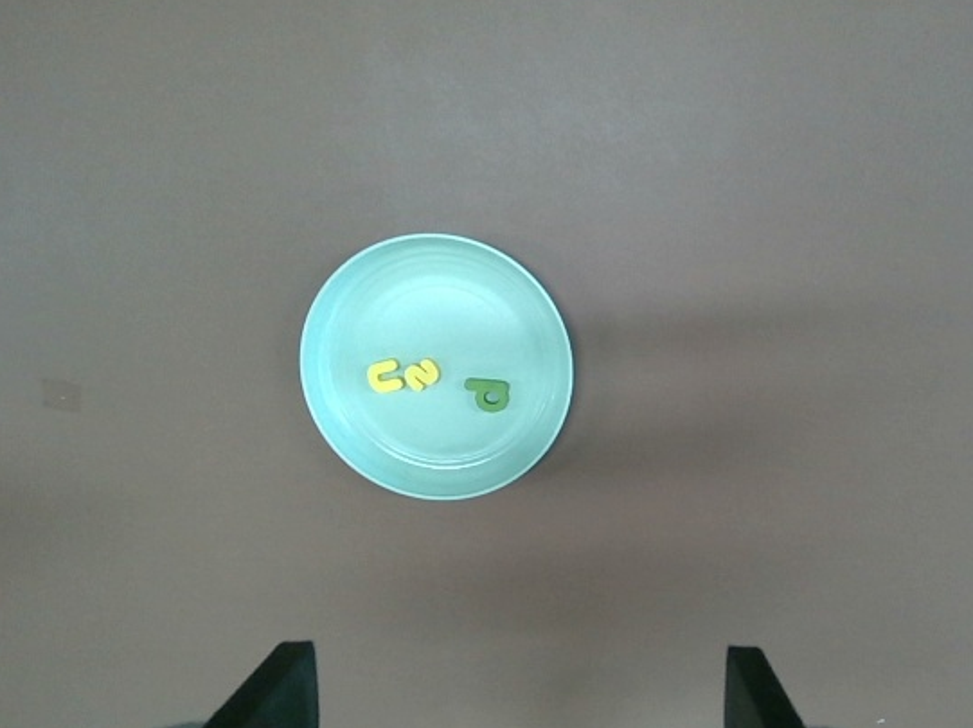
depth of the blue plate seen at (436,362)
Answer: 20.7 inches
Whether the blue plate is to the gripper's right.
Answer: nope
In the gripper's frame of reference, is the blue plate up or down from the jaws' axis, and how much?
Answer: up 2.1 inches
